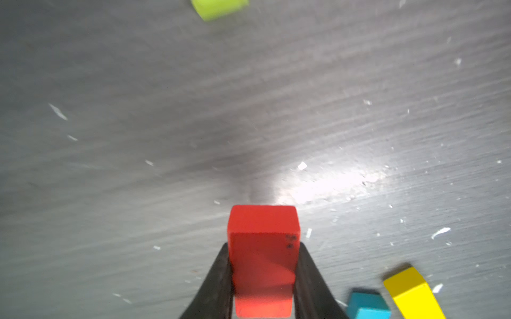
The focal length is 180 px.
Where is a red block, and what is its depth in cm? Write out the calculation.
Location: (263, 228)
Edge pixels: (231, 261), (297, 261)
Size in pixels = 297 - 231 = 66 px
Actual size ≈ 2.9 cm
Distance from the camera = focal length × actual size / size in pixels = 180 × 2.9 / 66 = 7.9 cm
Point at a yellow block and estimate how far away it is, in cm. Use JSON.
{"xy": [407, 286], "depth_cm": 15.0}
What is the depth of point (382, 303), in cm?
15.8
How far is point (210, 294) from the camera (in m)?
0.06
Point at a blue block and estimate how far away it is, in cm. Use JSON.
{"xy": [368, 306], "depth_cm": 15.4}
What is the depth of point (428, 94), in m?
0.12
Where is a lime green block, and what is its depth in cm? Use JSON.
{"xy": [208, 11], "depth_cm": 10.0}
